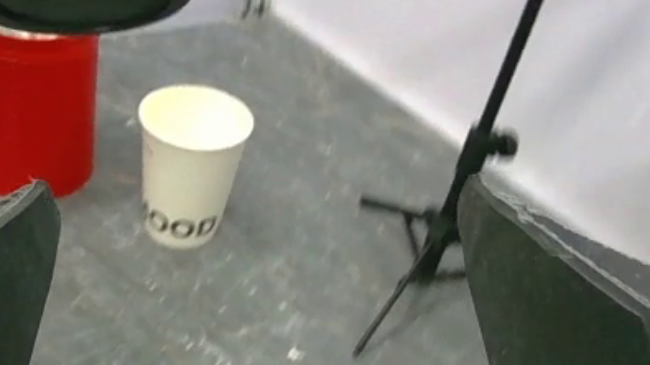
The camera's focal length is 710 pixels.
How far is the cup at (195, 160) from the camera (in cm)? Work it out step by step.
Physical size ~ 13.0 cm
Edge pixels: (195, 86), (195, 245)
Size in pixels = 245 - 86 = 159 px
Depth = focal length * physical size / size in pixels = 710 * 13.0 / 159 = 58.1 cm
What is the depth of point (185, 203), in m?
0.551
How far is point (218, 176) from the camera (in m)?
0.545
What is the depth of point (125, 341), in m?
0.495
